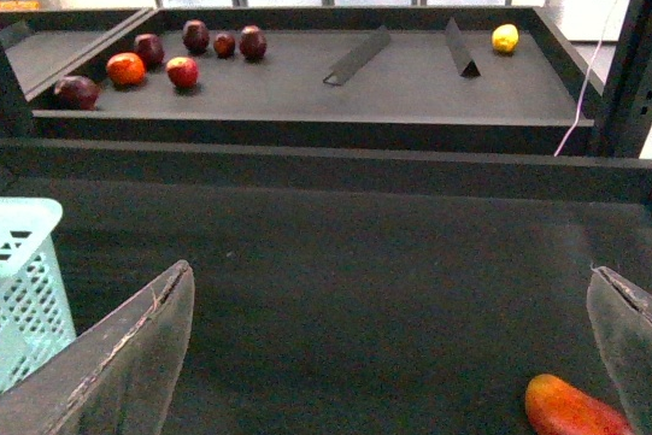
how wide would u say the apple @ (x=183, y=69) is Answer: 7.0 cm
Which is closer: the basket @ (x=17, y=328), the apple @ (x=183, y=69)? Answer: The basket
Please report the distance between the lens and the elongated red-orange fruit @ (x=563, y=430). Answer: 42.9 cm
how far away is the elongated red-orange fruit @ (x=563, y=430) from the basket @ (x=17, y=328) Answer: 52.1 cm
